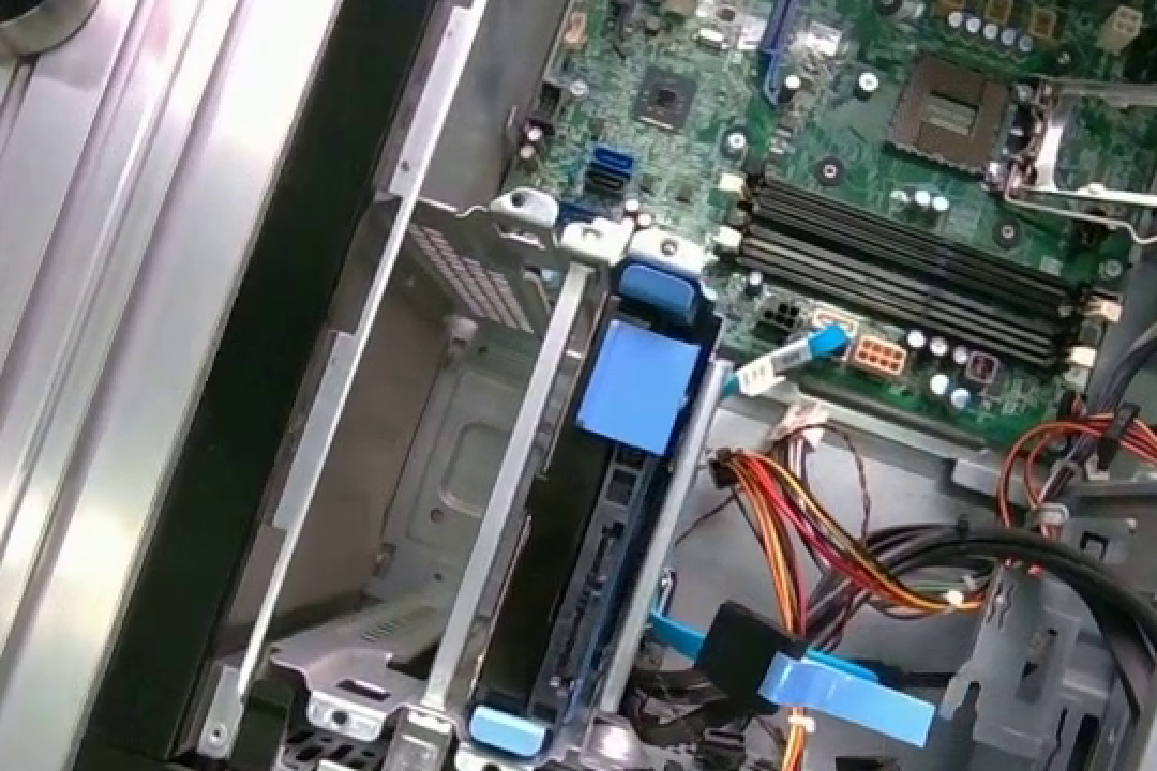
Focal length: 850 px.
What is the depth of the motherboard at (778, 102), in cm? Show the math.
True span ≈ 23.6 cm
Endpoints: (560, 35), (1145, 215)
Apparent span = √((1145 - 560)² + (215 - 35)²) = 612 px
Depth = focal length × true span / apparent span = 850 × 23.6 / 612 = 32.8 cm
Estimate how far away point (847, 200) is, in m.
0.34
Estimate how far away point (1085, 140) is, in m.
0.34
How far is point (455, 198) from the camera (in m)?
0.29
